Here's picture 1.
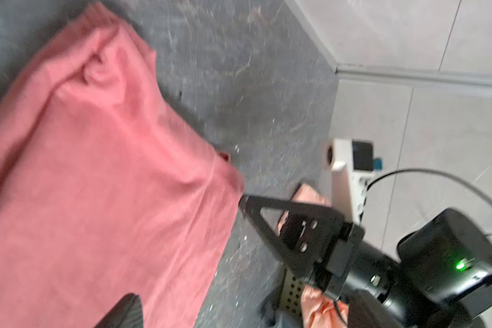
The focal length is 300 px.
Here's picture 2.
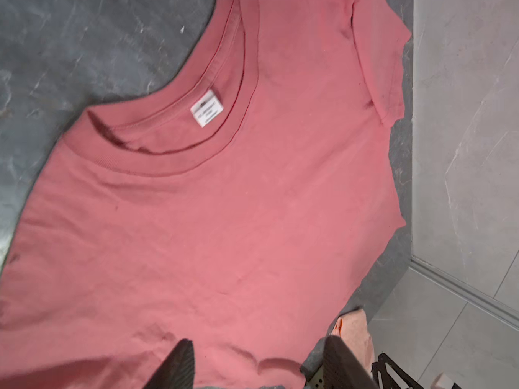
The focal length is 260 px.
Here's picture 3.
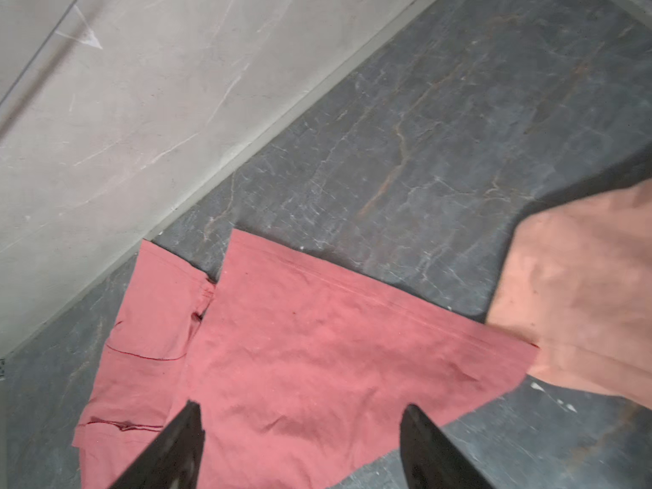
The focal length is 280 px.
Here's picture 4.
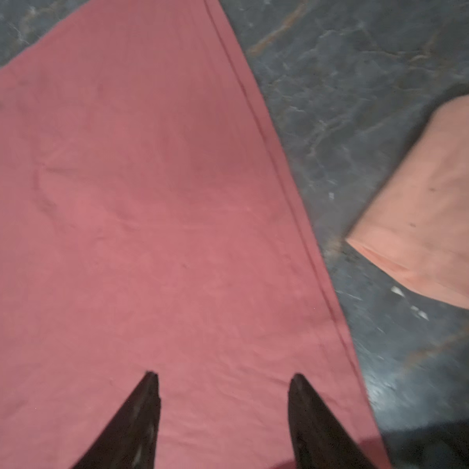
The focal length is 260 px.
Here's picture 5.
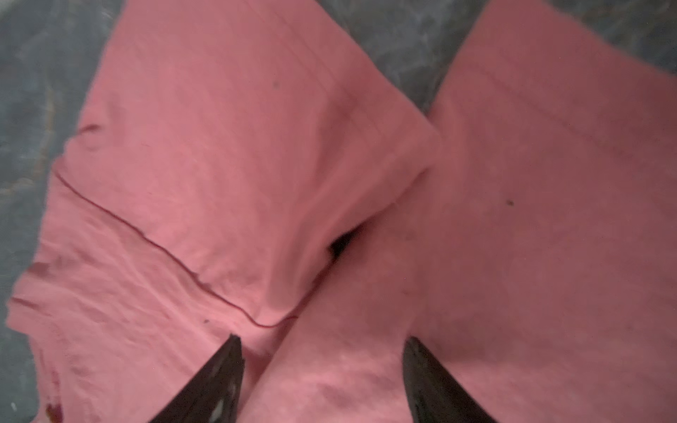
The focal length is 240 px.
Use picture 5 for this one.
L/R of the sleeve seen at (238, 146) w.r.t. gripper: left
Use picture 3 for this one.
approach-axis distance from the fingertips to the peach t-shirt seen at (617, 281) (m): 0.10
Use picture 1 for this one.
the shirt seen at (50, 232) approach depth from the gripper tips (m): 0.08
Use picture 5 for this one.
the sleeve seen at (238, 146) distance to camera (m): 0.12
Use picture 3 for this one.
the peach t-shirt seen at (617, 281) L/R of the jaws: right
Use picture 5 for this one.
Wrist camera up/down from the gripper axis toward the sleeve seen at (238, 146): up
